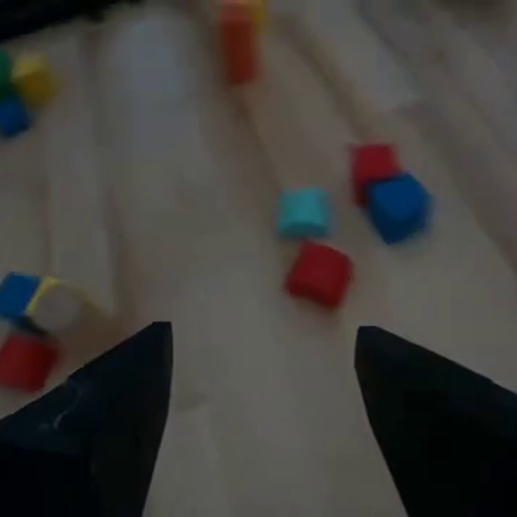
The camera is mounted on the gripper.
the red block seen at [319, 273] along-axis distance ahead of gripper	17.2 centimetres.
the red block seen at [319, 273] left/right from fingers	Right by 4.7 centimetres.
